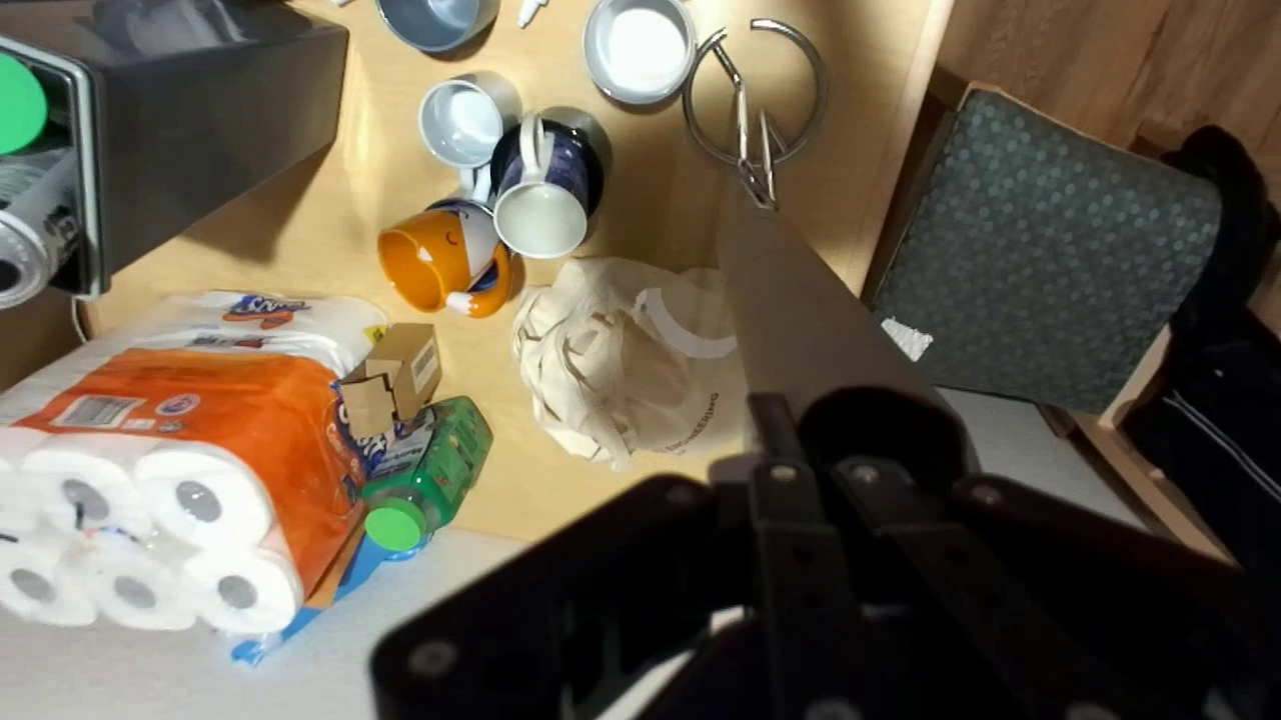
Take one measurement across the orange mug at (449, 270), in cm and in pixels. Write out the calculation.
Real size ~ 10.0 cm
Edge pixels: (424, 210), (467, 314)
Apparent size = sqrt((467 - 424)**2 + (314 - 210)**2) = 113 px
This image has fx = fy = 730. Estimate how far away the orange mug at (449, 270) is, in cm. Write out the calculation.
Depth = focal length * real size / apparent size = 730 * 10.0 / 113 = 64.6 cm
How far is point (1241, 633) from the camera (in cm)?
9.1
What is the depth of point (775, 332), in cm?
19.8
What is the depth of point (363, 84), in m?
0.727
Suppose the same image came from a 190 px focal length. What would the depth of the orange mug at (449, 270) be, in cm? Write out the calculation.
Depth = focal length * real size / apparent size = 190 * 10.0 / 113 = 16.8 cm
